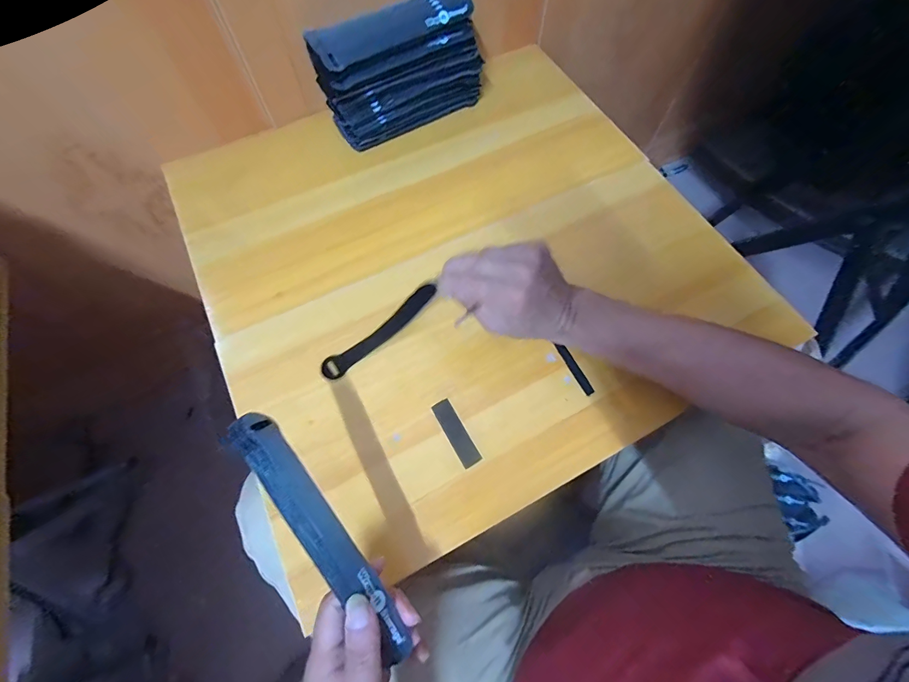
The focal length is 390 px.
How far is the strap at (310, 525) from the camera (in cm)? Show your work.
Opposite edges: (242, 414), (406, 660)
Actual size ≈ 20.6 cm
Size in pixels = sqrt((406 - 242)^2 + (660 - 414)^2) = 296 px
Depth = focal length * actual size / size in pixels = 390 * 20.6 / 296 = 27.1 cm
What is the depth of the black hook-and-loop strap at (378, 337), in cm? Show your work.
Opposite edges: (323, 376), (437, 289)
Actual size ≈ 16.0 cm
Size in pixels = sqrt((437 - 323)^2 + (376 - 289)^2) = 143 px
Depth = focal length * actual size / size in pixels = 390 * 16.0 / 143 = 43.6 cm
